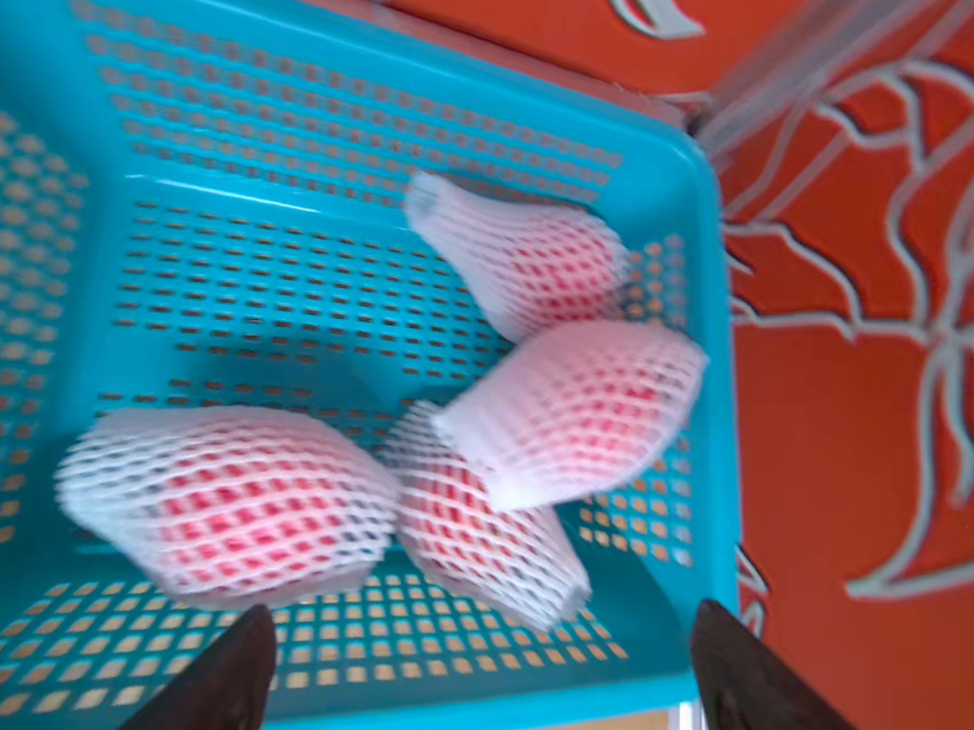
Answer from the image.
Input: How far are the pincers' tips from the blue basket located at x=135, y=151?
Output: About 11.0 inches.
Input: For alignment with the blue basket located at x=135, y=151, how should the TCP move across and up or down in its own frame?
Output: 7.3 inches to the left, then 3.0 inches up.
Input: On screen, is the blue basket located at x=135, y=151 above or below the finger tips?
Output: Above.
